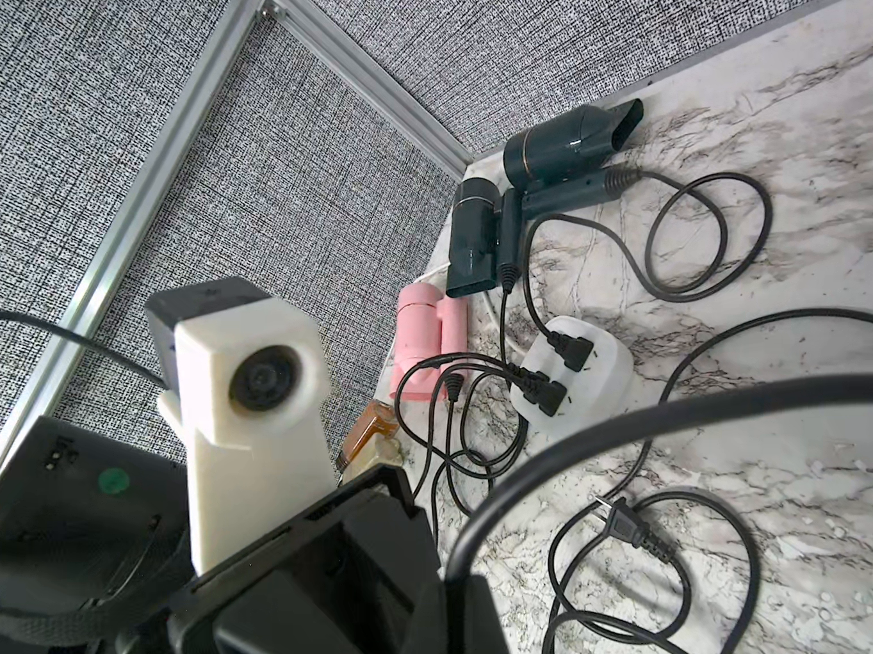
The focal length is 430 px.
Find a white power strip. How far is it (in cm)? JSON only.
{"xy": [599, 386], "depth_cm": 35.4}
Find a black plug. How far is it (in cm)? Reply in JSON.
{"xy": [569, 347], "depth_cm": 36.9}
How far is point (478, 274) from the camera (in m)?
0.551
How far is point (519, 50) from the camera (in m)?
0.590
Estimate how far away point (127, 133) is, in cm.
57.1
